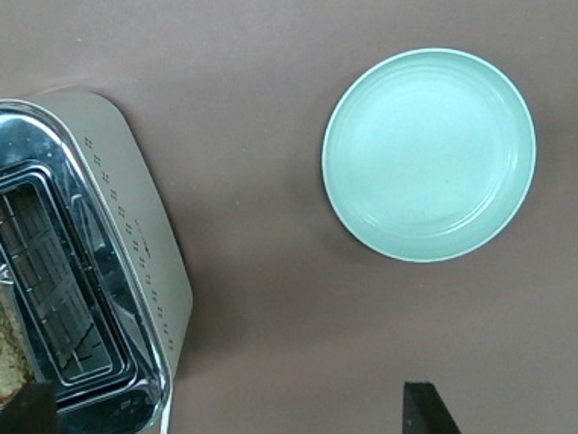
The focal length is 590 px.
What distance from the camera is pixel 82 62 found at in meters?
0.520

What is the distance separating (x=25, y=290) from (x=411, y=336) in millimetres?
380

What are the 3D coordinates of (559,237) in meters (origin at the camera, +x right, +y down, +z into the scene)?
(0.268, 0.020, 0.594)

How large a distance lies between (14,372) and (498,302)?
0.449 metres

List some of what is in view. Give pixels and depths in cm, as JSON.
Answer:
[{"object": "toaster", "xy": [129, 242], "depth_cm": 40.4}, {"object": "pale green plate", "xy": [428, 154], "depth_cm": 55.7}]

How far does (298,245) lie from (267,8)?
22.5cm

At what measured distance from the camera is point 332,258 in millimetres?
584

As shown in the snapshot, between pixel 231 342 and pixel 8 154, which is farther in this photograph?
pixel 231 342

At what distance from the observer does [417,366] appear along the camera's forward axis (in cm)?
61.9

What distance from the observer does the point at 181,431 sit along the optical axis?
2.034 ft

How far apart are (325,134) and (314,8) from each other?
11.5 centimetres

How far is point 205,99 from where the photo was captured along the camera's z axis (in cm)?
53.6

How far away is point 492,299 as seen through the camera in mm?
606

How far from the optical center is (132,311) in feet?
1.288

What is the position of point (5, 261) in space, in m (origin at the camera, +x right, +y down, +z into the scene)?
(-0.184, 0.029, 0.377)

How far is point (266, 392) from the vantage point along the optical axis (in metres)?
0.615

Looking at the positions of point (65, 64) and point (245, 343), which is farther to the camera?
point (245, 343)

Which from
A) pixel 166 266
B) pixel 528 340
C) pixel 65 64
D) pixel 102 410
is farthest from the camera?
pixel 528 340
